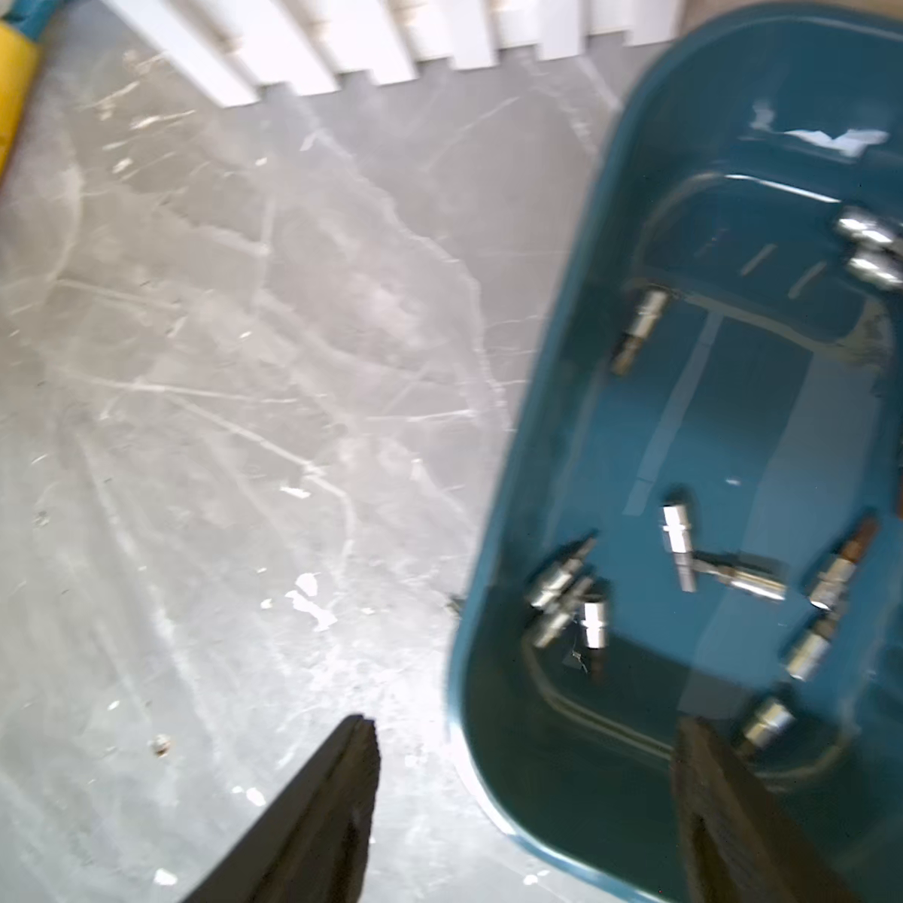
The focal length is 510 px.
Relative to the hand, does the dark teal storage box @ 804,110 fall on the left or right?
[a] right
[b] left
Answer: a
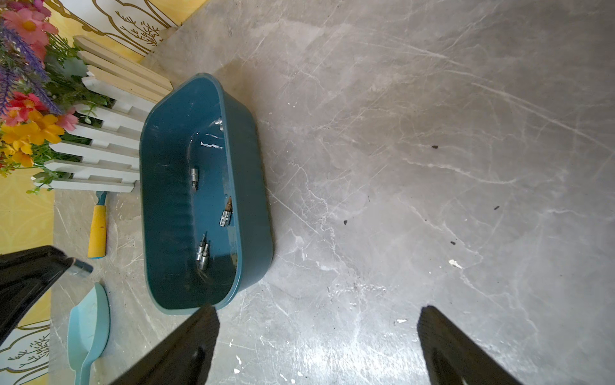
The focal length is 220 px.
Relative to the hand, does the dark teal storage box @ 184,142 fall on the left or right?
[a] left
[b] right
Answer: a
